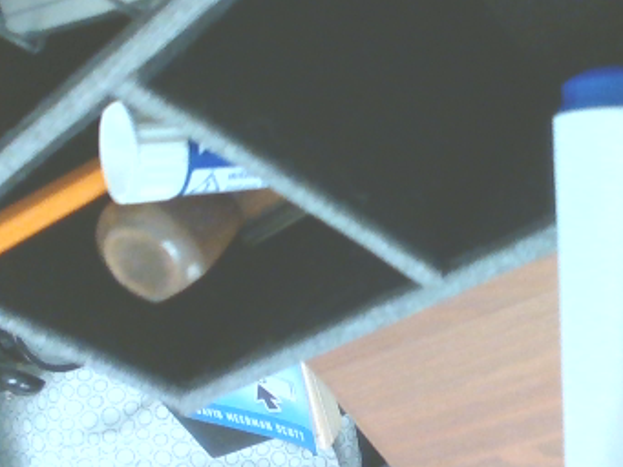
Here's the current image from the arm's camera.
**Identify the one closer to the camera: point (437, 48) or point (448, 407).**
point (437, 48)

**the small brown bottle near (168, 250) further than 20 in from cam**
no

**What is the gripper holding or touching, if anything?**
Can't tell from this view

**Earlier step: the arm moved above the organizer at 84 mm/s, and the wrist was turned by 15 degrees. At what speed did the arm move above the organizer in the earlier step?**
The arm moved at 84 mm/s.

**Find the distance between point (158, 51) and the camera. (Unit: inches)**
7.1

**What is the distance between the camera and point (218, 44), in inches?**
7.9

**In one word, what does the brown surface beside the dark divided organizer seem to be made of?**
Wood

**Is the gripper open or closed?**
It can't be told from this photo, because a pair of gripper fingers isn't clearly in view.

